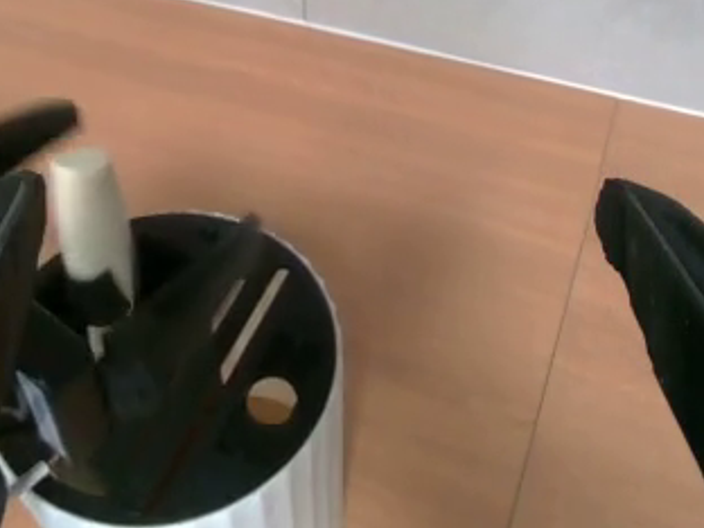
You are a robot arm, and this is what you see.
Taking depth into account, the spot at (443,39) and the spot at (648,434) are 361 mm apart.
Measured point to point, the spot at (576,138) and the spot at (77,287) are 452 mm apart.
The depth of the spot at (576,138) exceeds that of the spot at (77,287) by 334 mm.
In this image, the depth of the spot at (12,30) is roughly 707 mm.
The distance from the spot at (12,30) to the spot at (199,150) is 278 mm.
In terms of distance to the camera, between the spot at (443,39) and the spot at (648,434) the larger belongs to the spot at (443,39).
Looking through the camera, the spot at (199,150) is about 610 mm away.
